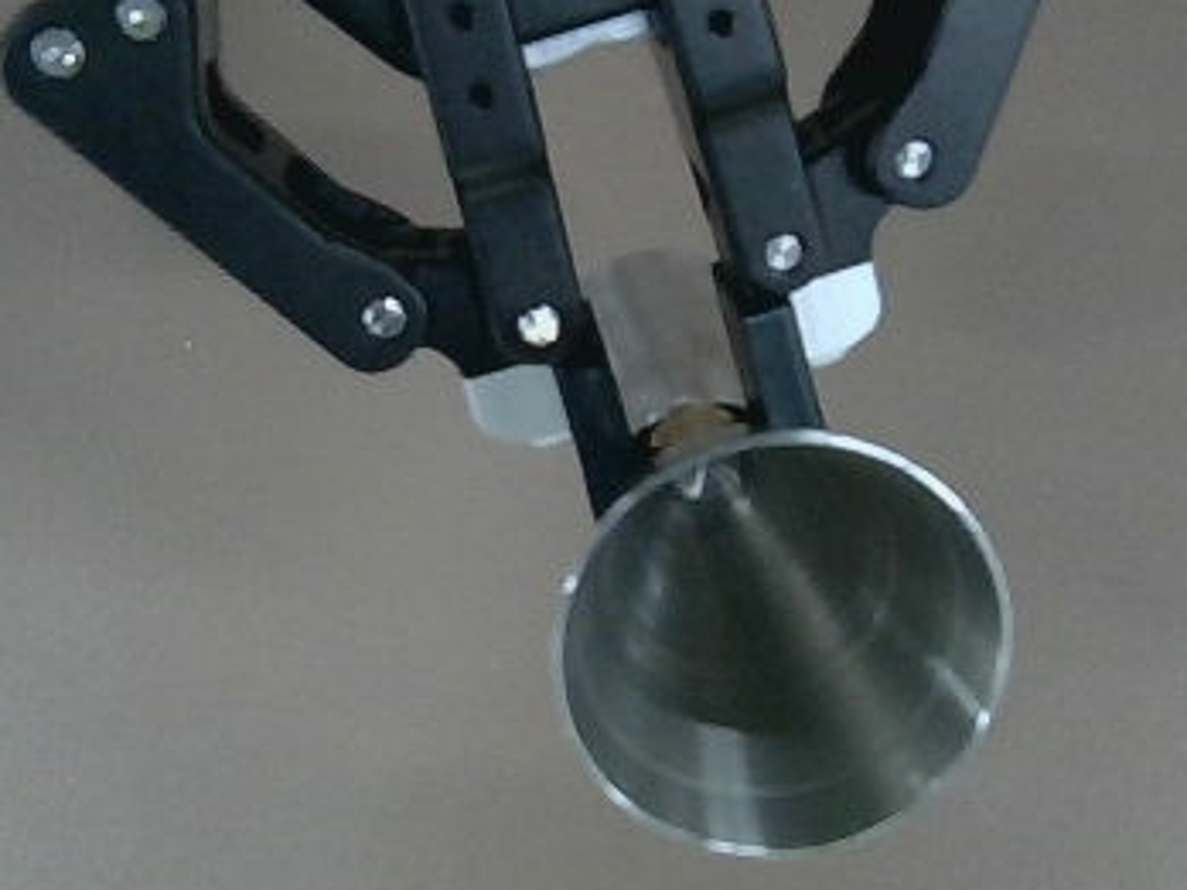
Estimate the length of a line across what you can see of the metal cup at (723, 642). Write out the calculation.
Real span ~ 4.8 cm
Opposite edges: (561, 642), (1007, 642)
Span in pixels = 1007 - 561 = 446 px
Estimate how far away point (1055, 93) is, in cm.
35.2
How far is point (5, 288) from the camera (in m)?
0.384
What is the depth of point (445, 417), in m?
0.371
